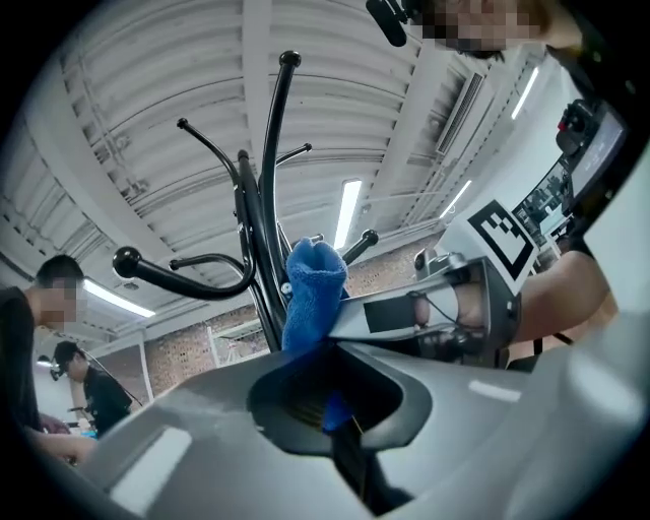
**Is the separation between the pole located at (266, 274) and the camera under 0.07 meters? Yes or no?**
No.

